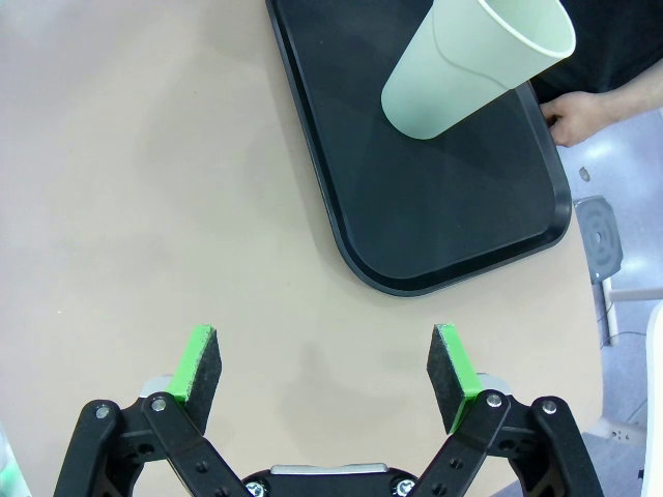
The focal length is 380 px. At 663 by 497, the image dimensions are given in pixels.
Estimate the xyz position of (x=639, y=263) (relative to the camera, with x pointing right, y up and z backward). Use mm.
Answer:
(1533, -31, -1419)

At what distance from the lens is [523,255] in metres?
0.320

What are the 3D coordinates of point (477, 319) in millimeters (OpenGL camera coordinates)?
(128, -55, -312)

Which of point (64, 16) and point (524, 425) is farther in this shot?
point (64, 16)

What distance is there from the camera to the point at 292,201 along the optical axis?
28.7 centimetres

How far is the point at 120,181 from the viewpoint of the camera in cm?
25.7

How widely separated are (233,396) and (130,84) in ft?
0.891

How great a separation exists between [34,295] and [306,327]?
22.3cm

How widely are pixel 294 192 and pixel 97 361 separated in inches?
8.01

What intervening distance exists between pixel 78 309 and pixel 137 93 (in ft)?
0.600

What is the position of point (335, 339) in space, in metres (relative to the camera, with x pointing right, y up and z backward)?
(0.002, -0.063, -0.282)

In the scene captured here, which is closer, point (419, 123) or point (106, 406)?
point (106, 406)

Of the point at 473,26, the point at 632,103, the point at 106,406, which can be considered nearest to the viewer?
the point at 106,406

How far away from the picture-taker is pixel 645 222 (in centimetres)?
147.5

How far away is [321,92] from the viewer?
11.84 inches

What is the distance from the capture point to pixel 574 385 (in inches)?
13.12

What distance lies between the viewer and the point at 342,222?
0.948ft

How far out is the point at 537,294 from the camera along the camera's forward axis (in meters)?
0.332

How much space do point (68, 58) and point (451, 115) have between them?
0.348 meters

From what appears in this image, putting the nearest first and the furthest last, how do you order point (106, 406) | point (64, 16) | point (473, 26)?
point (106, 406), point (473, 26), point (64, 16)

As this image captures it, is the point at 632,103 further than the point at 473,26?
Yes

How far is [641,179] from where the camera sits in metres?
1.515

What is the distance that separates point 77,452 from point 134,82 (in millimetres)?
302
